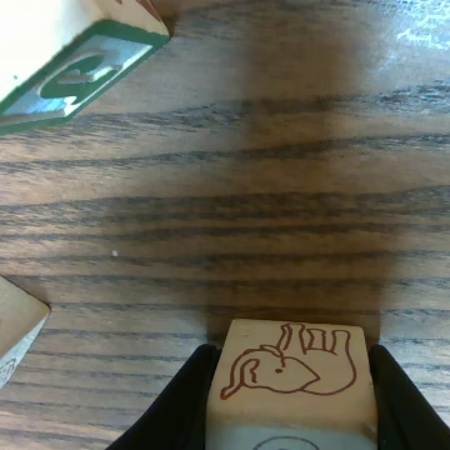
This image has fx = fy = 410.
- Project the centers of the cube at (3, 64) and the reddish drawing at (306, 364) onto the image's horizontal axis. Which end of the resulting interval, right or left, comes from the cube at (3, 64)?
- Left
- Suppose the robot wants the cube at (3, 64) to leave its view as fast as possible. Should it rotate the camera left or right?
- Right
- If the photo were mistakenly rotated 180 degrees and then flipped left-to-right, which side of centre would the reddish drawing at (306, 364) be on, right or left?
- Right
